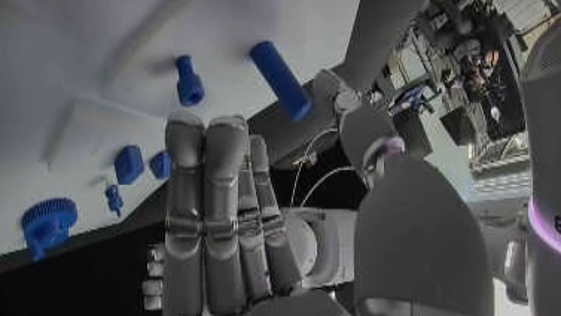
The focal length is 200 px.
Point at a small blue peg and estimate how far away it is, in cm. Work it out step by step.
Pixel: (188, 81)
Endpoints: (185, 55), (193, 107)
Size in pixels = √((193 − 185)² + (107 − 55)²) = 53 px
Real size ≈ 2.3 cm
Depth = focal length × real size / size in pixels = 200 × 2.3 / 53 = 8.7 cm
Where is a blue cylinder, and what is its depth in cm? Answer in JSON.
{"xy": [279, 78], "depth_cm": 11.3}
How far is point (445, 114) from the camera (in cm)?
285.2
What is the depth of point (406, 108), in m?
1.27
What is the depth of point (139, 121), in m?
0.11
